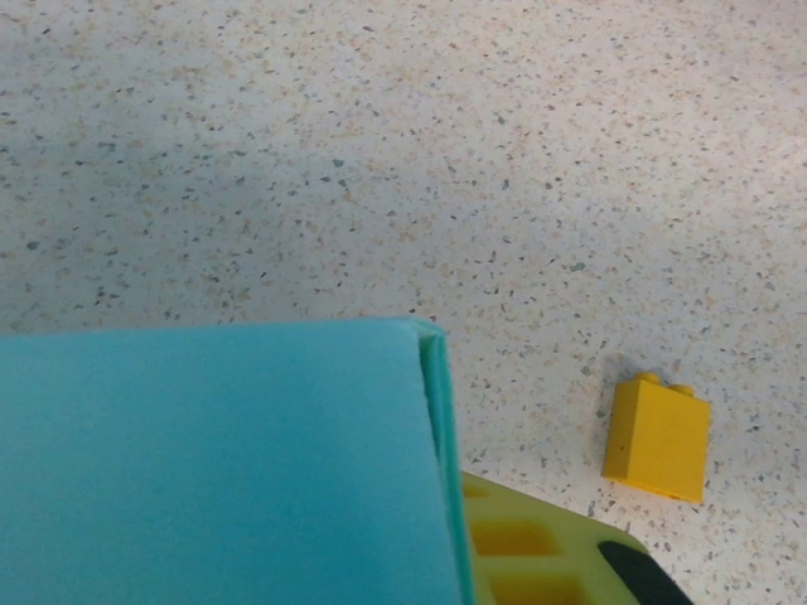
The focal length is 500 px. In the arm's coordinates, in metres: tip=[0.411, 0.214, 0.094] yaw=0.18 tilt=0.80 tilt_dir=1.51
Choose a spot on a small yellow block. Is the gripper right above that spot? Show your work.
Small yellow block: pixel (660, 422)
Where the gripper would land: (355, 480)
Error right in the image ≈ 0.111 m
Error up in the image ≈ 0.018 m
Image right, in the arm's axes = (cos(yaw), sin(yaw)) = (cos(0.18), sin(0.18)) = (0.984, 0.179)
Image up, in the arm's axes = (-sin(yaw), cos(yaw)) = (-0.179, 0.984)
Move = error right * image right + error up * image up = 0.111 * (0.984, 0.179) + 0.018 * (-0.179, 0.984) = (0.106, 0.038) m
Goal = tip + move = (0.411, 0.214) + (0.106, 0.038) = (0.517, 0.252) m
Length of the move = sqrt(0.106^2 + 0.038^2) = 0.113 m
Lined up (within 0.02 m)? 0.113 >= 0.02, so no
